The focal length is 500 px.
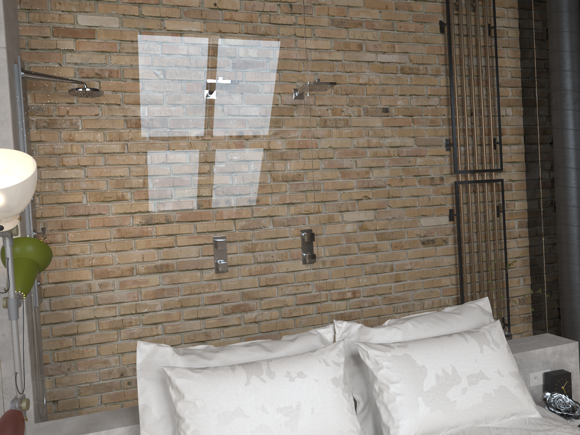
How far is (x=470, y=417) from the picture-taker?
6.53 ft

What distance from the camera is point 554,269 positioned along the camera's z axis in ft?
13.0

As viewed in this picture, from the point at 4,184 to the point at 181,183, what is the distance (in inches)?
29.1

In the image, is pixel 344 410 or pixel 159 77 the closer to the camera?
pixel 344 410

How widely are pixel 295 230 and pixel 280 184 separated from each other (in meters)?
0.23

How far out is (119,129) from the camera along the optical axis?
7.15 feet

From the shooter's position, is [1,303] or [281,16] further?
[281,16]

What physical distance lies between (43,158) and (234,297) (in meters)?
1.02

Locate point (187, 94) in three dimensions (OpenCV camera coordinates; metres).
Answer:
(-0.46, -0.55, 2.27)

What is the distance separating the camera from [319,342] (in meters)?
2.21

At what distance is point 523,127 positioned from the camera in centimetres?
287

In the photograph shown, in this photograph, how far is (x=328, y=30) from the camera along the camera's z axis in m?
2.48

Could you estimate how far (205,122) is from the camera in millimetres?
2294

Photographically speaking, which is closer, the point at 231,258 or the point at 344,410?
the point at 344,410

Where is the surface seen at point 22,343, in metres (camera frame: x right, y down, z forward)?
(-1.10, 0.52, 2.07)

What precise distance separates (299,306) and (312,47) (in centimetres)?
127

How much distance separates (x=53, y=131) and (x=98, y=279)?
649mm

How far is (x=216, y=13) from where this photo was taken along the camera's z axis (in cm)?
231

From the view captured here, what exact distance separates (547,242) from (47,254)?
3646mm

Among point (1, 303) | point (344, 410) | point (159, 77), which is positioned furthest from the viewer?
point (159, 77)

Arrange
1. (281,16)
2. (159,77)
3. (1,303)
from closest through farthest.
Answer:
(1,303) < (159,77) < (281,16)

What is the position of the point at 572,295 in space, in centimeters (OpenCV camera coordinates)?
(198, 55, 353)

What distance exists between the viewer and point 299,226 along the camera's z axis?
244 centimetres
